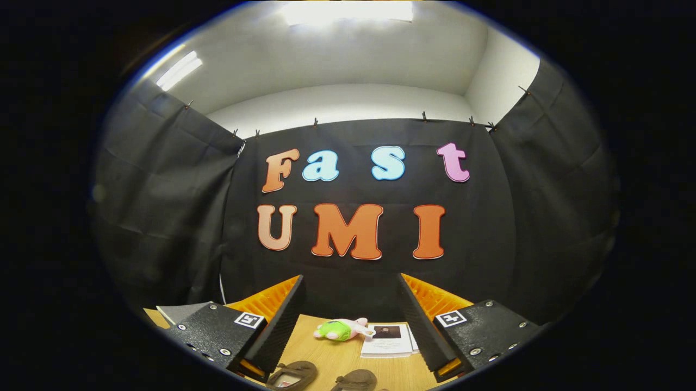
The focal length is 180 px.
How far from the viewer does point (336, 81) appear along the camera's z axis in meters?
1.989

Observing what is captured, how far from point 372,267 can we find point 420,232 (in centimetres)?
31.1

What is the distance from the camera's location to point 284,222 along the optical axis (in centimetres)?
98.6

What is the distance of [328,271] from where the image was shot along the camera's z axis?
0.845 metres

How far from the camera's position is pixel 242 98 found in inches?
80.86

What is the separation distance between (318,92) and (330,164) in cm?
183.5

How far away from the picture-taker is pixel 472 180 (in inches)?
34.41

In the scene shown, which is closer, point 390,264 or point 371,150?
point 390,264

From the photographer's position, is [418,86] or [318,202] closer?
[318,202]

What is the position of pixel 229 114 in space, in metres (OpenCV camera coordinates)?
(-2.156, -1.760, 2.157)

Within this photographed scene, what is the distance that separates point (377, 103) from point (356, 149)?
130.6 cm

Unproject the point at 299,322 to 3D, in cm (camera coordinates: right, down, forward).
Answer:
(-24.7, 63.8, 61.4)

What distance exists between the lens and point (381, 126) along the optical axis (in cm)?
111.5

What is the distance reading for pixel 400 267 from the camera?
2.603 feet

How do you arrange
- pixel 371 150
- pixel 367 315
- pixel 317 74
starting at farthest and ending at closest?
pixel 317 74 > pixel 371 150 > pixel 367 315

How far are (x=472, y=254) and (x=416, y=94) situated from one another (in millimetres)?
2363

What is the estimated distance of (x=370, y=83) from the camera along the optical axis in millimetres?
2032
